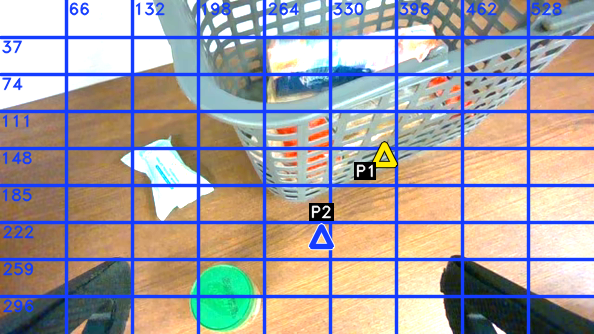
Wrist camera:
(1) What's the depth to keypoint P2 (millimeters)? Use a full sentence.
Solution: The camera sees keypoint P2 at a depth of 431 millimeters.
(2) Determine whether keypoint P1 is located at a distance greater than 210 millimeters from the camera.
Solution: yes
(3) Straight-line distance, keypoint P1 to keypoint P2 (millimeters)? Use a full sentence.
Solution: Going straight from keypoint P1 to keypoint P2 covers 145 millimeters.
